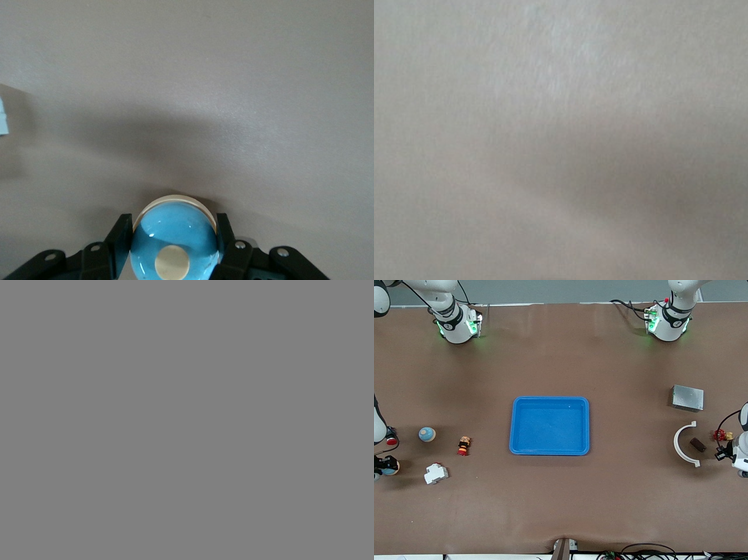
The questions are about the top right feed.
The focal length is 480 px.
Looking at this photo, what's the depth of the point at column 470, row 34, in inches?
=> about 7.4 inches
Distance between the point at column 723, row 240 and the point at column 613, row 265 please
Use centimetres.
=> about 4.1 centimetres
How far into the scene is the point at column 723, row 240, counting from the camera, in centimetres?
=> about 17.1 centimetres
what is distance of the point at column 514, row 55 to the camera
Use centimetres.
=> about 18.4 centimetres
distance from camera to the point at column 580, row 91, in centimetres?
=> about 18.0 centimetres
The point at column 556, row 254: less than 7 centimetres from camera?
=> nope
